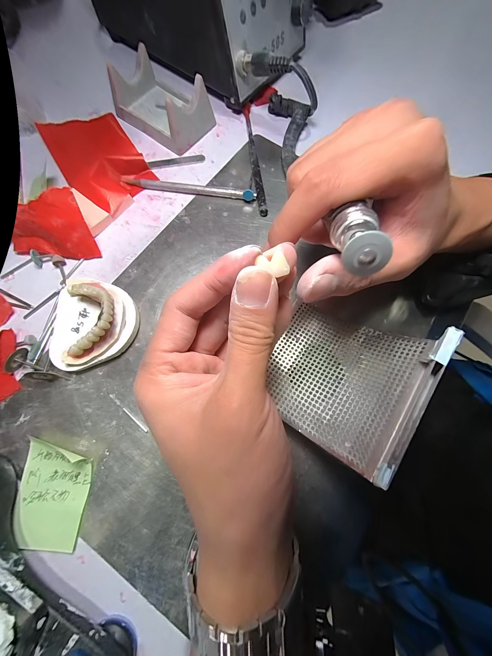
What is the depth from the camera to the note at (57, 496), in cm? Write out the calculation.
Edges: (61, 447), (37, 551)
Physical span parallel to the image plane: about 7.8 cm
Apparent span = sqrt((61 - 37)^2 + (551 - 447)^2) = 107 px
Focal length: about 240 px
Depth = focal length * physical span / apparent span = 240 * 7.8 / 107 = 17.5 cm
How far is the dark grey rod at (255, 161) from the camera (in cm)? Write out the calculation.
Edges: (244, 108), (264, 217)
Physical span parallel to the image plane: about 12.1 cm
Apparent span = sqrt((264 - 244)^2 + (217 - 108)^2) = 111 px
Depth = focal length * physical span / apparent span = 240 * 12.1 / 111 = 26.2 cm
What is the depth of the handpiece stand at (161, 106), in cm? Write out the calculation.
Edges: (108, 63), (211, 129)
Physical span parallel to the image plane: about 13.4 cm
Apparent span = sqrt((211 - 108)^2 + (129 - 63)^2) = 122 px
Depth = focal length * physical span / apparent span = 240 * 13.4 / 122 = 26.4 cm
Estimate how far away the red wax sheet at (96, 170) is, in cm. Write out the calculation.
Edges: (49, 122), (114, 214)
Physical span parallel to the image plane: about 12.0 cm
Apparent span = sqrt((114 - 49)^2 + (214 - 122)^2) = 113 px
Depth = focal length * physical span / apparent span = 240 * 12.0 / 113 = 25.5 cm
